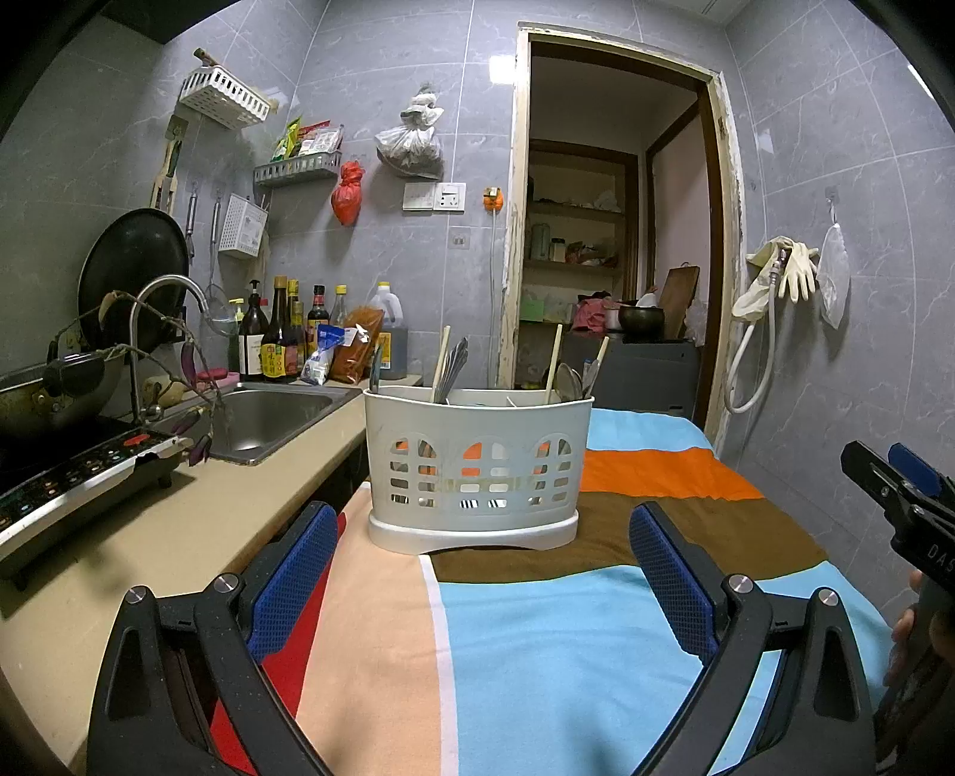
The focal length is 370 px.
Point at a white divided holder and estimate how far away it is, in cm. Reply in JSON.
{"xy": [472, 473], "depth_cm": 27.0}
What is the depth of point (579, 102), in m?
1.616
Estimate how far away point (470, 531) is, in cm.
28.1
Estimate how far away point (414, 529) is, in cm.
28.0
